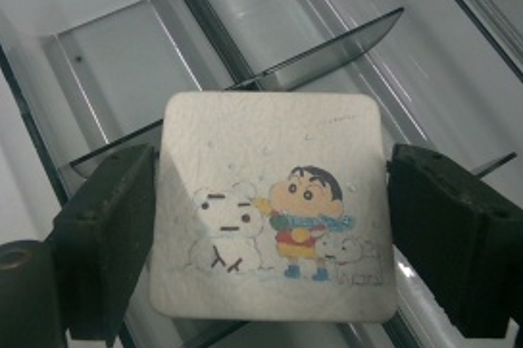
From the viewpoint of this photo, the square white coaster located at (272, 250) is 0.091 metres away.
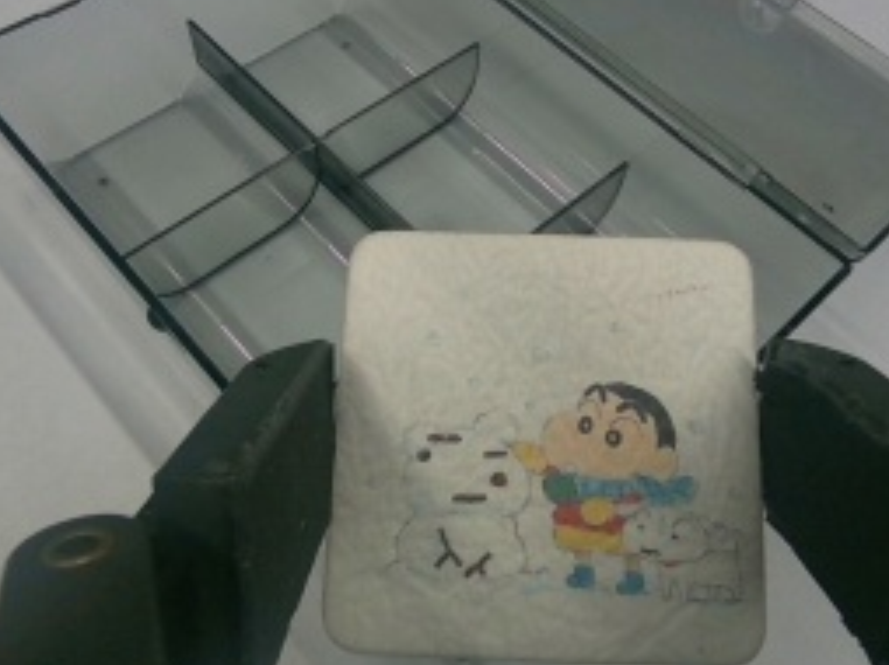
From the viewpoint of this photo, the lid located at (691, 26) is 0.269 metres away.
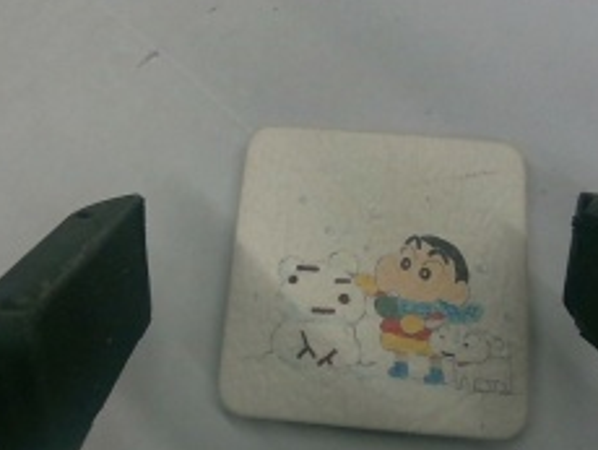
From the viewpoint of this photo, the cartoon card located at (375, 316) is 0.112 metres away.
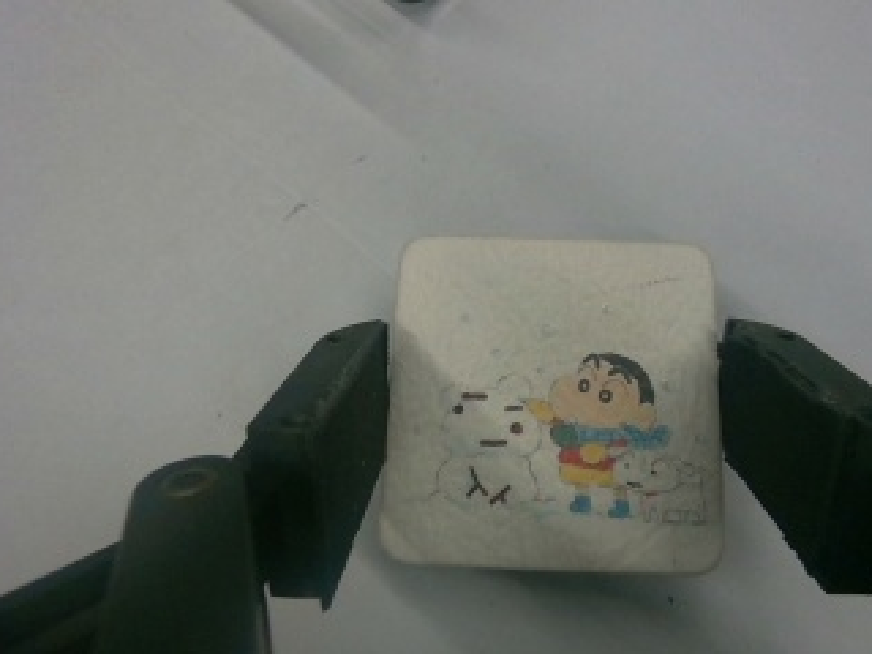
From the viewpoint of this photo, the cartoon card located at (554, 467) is 0.089 metres away.
